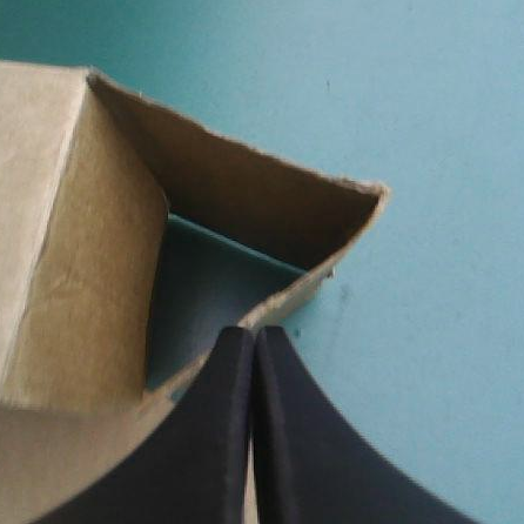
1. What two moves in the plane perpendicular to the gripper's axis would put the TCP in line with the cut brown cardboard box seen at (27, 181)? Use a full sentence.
To center the cut brown cardboard box seen at (27, 181) on the tool axis, the gripper moves 6.5 centimeters to the left and 2.3 centimeters up.
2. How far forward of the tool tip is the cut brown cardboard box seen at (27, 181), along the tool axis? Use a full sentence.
The approach depth from the fingertips to the cut brown cardboard box seen at (27, 181) is about 5.9 centimeters.
